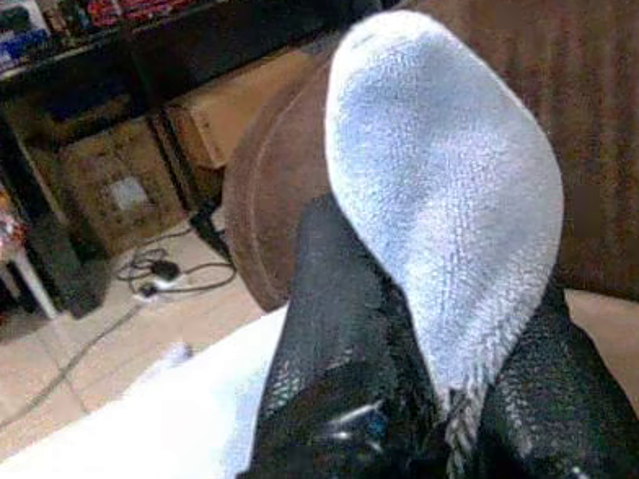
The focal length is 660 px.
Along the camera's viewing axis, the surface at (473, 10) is 71 cm out.
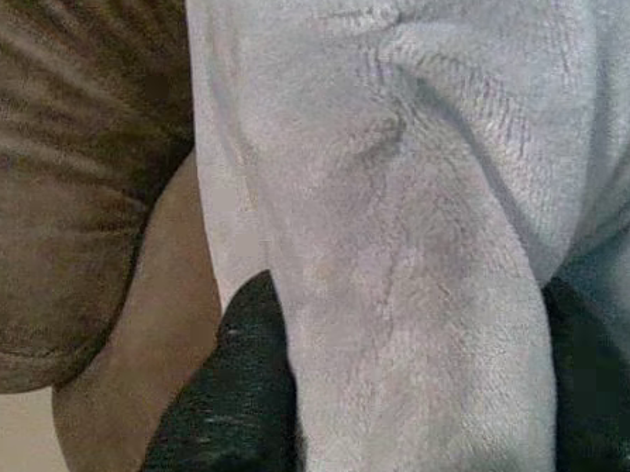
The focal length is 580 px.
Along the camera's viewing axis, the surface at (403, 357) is 6 cm out.
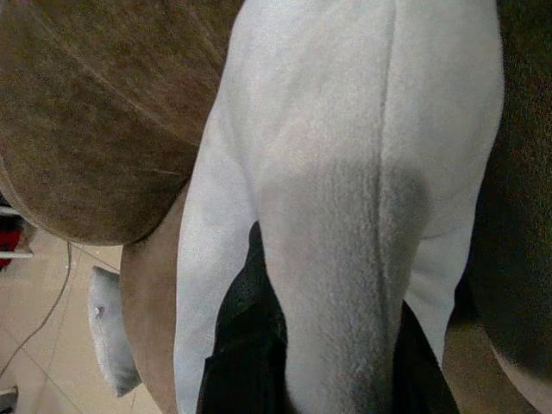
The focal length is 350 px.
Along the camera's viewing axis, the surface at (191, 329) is 12 cm out.
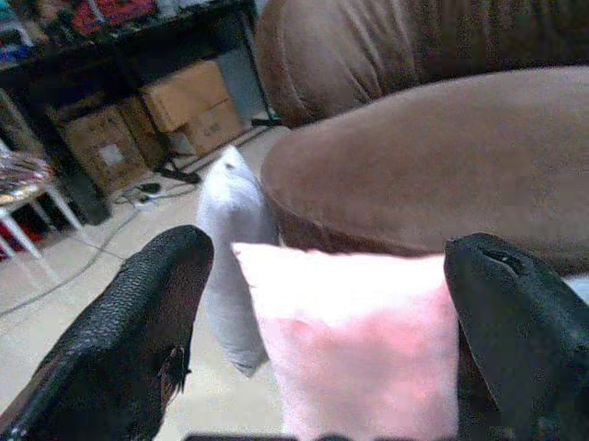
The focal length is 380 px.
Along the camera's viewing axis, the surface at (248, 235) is 62 cm out.
